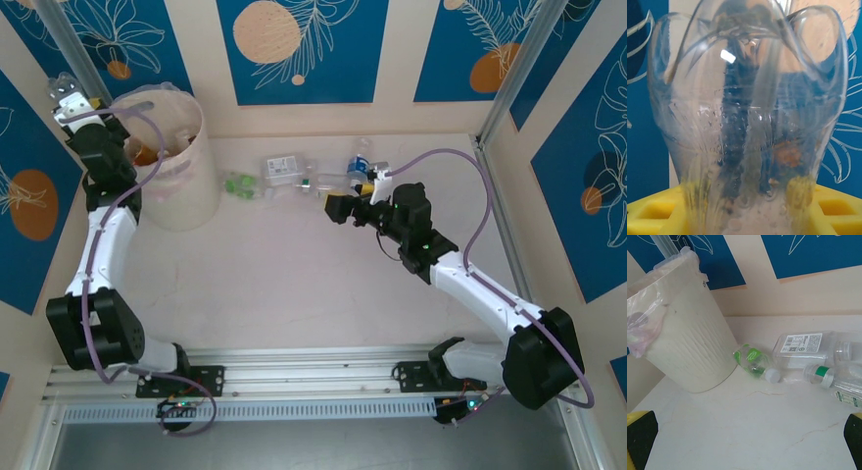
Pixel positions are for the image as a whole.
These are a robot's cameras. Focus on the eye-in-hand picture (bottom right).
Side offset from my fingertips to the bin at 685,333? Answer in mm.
142 mm left

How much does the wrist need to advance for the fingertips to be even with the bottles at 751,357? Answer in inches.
14 in

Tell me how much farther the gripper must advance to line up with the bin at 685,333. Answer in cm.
33 cm

